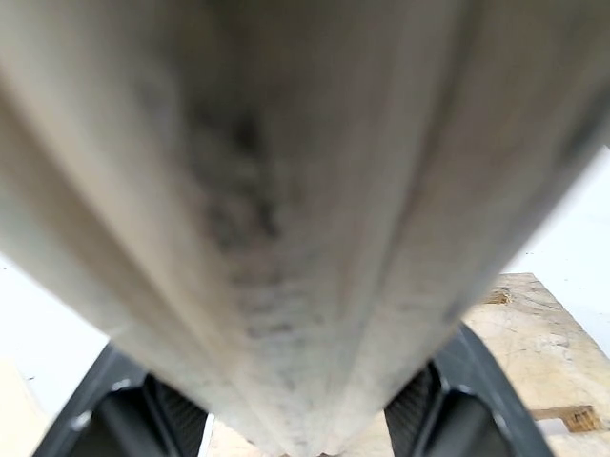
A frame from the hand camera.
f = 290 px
Prompt: what is distance between point x=305, y=240 and point x=126, y=21
Use cm. Digits only.
Response: 2.9

Prompt: I'd like to know the distance between point x=326, y=332 and point x=281, y=378. Use cm. Digits only.
Response: 1.7

Prompt: How far back from the lens is point x=126, y=21 in cm? Digits only.
Response: 2.6

Prompt: I need to know if point x=281, y=378 is closer than 3 cm to the camera. (yes/no)
Response: no

Prompt: In this image, which is closer: point x=178, y=58 or point x=400, y=347?
Response: point x=178, y=58

